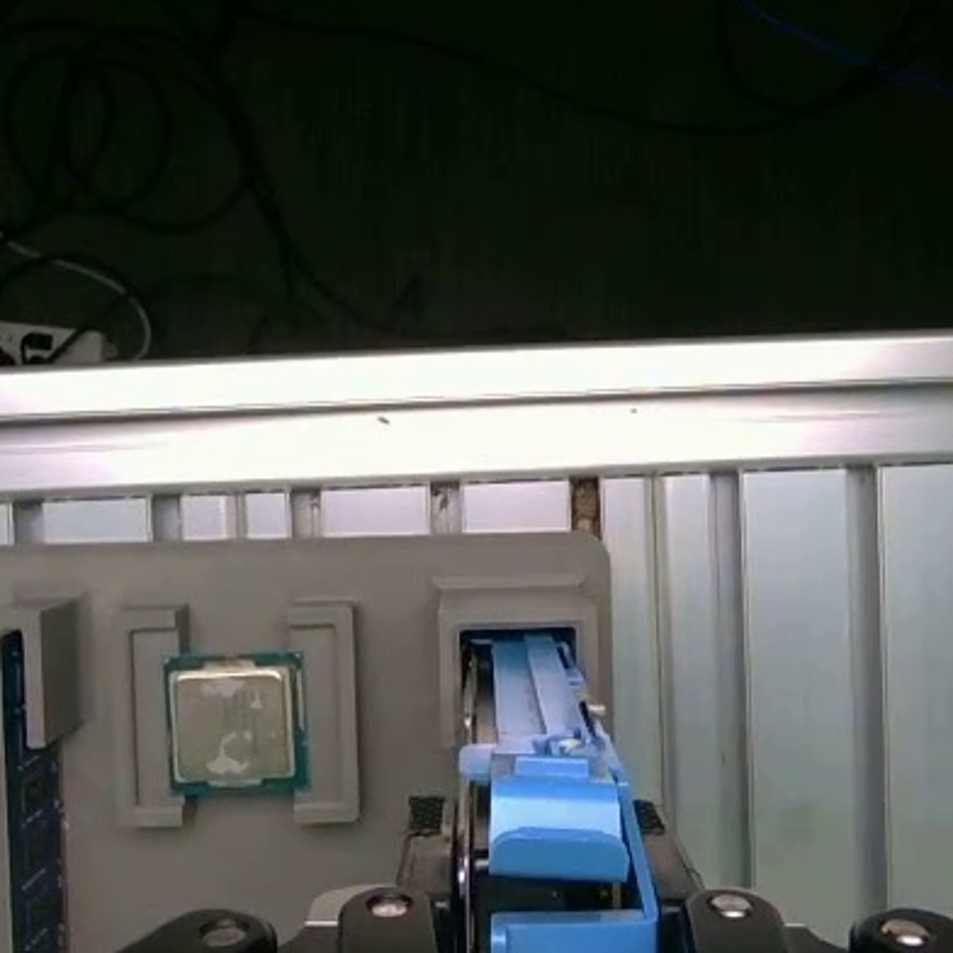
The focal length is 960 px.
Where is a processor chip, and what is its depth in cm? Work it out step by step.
Pixel: (237, 735)
Edge pixels: (232, 659), (238, 788)
Size in pixels = sqrt((238 - 232)**2 + (788 - 659)**2) = 129 px
Actual size ~ 3.5 cm
Depth = focal length * actual size / size in pixels = 960 * 3.5 / 129 = 26.0 cm
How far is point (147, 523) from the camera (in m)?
0.27
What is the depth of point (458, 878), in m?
0.13
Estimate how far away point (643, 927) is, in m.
0.11
